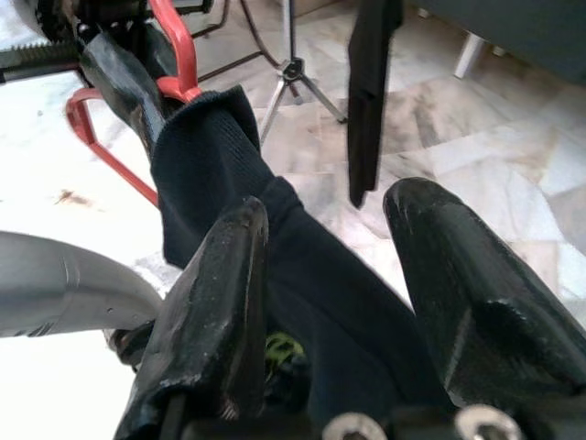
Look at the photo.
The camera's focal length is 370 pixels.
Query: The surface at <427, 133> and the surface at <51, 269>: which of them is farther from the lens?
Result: the surface at <427, 133>
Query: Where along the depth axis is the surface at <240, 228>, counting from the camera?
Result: 76 millimetres
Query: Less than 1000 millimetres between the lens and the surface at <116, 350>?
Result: yes
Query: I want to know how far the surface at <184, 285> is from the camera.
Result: 64 millimetres
